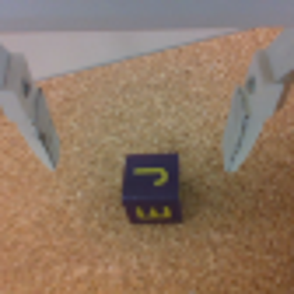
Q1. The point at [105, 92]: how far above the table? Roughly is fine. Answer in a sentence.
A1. Relative to the table, the height of the point at [105, 92] is 0 in.

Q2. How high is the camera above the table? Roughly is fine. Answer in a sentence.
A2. The camera is 9 in above the table.

